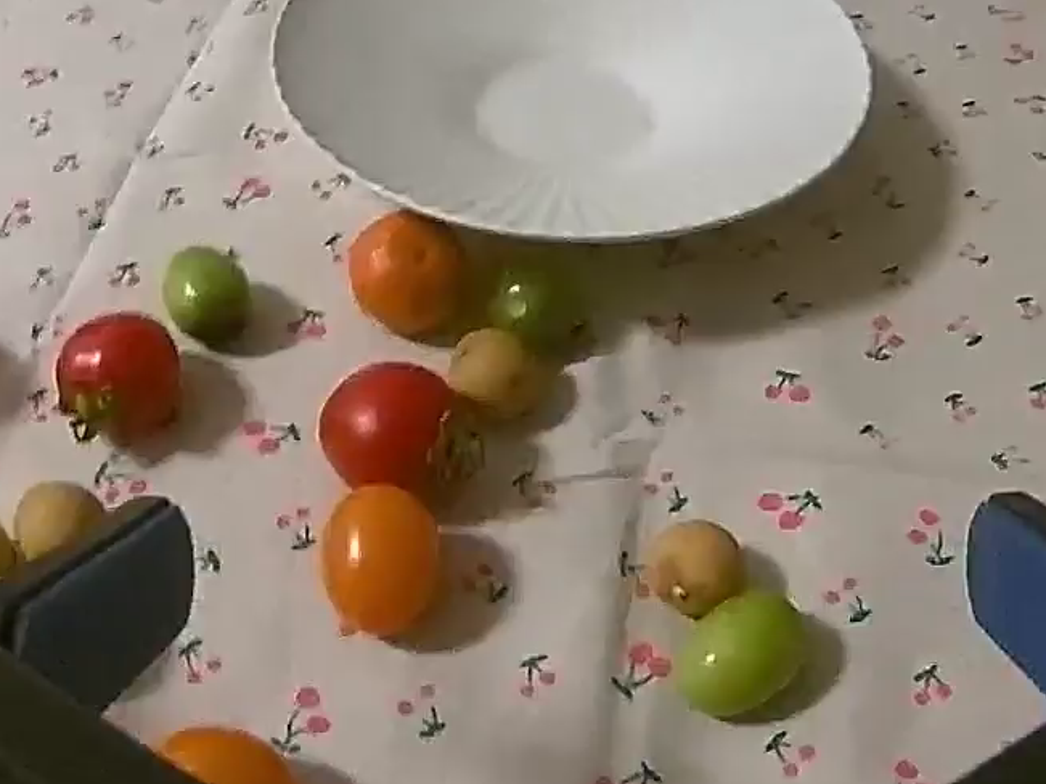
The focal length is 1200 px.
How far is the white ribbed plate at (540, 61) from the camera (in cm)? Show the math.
True size ≈ 20.9 cm
Edge pixels: (273, 66), (868, 66)
Apparent size = 868 - 273 = 595 px
Depth = focal length · true size / apparent size = 1200 · 20.9 / 595 = 42.2 cm
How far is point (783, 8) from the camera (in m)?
0.452
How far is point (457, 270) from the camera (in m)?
0.358
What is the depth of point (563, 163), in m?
0.420
